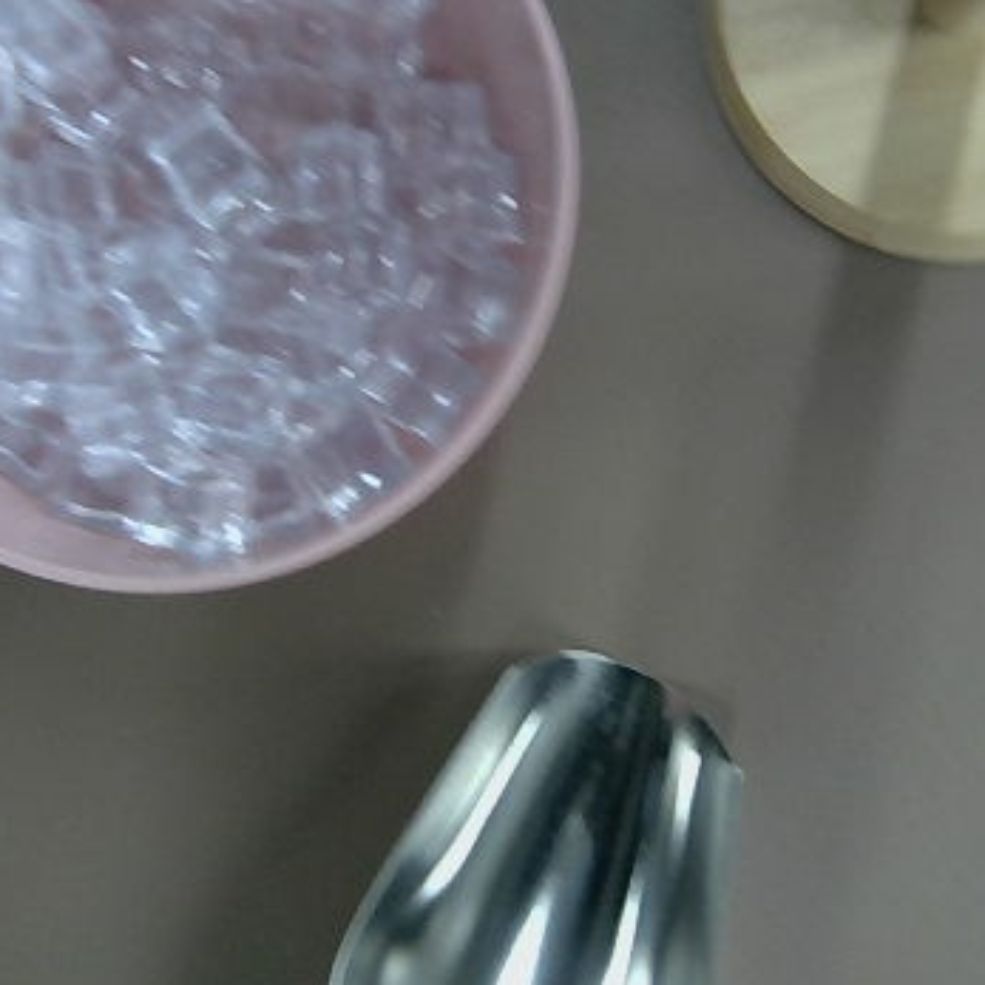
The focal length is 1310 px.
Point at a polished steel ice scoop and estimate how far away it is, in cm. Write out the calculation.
Pixel: (529, 946)
Endpoints: (377, 877), (714, 930)
Span in pixels = √((714 - 377)² + (930 - 877)²) = 341 px
True span ≈ 9.3 cm
Distance = focal length · true span / span in pixels = 1310 · 9.3 / 341 = 35.7 cm
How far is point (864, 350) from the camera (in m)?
0.390
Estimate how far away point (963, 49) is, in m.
0.379
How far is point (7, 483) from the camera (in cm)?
32.5
